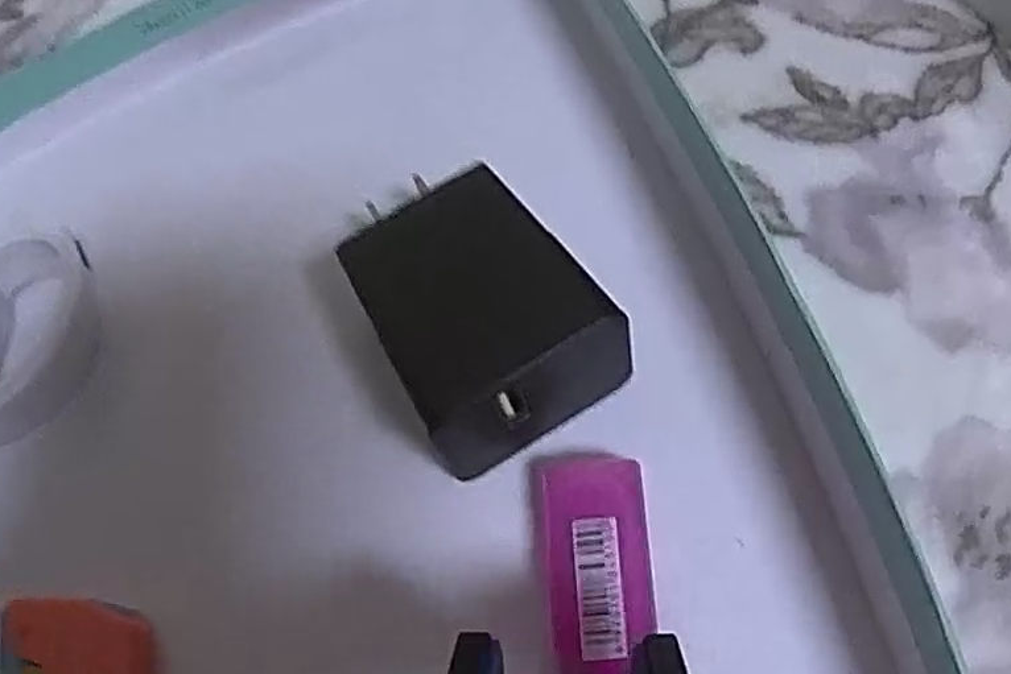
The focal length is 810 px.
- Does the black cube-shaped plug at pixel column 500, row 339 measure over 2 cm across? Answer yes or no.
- Yes
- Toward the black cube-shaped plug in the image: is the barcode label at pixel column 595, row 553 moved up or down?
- Up
